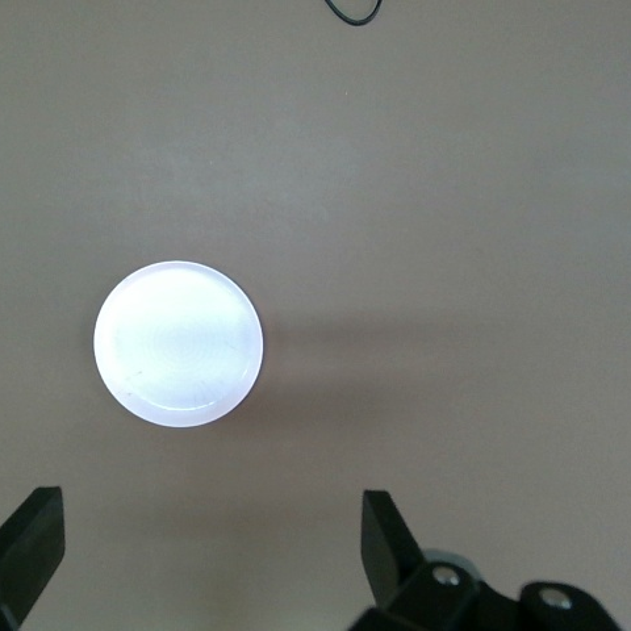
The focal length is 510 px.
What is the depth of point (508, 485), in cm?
58.6
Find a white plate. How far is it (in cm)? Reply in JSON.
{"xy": [176, 334], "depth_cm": 57.2}
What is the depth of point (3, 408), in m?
0.586
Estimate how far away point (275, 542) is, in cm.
59.8
